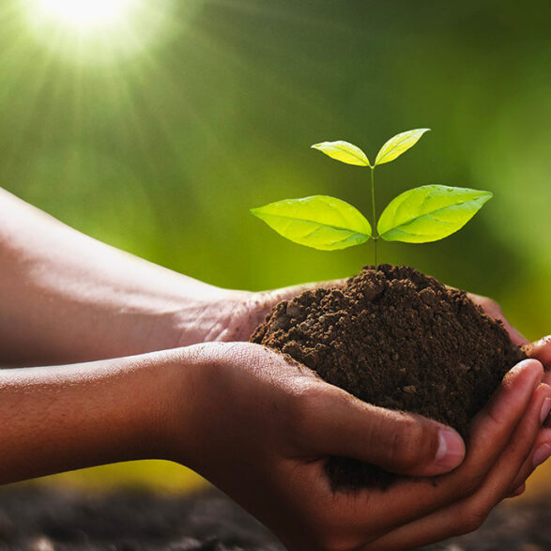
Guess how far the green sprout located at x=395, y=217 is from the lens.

Roughly 0.452 m.

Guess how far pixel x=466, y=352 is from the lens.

Roughly 0.445 m.

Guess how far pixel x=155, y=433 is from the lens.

Roughly 0.415 m.

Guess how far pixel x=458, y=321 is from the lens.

Roughly 0.454 m.

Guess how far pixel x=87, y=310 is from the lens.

Roughly 0.508 m.

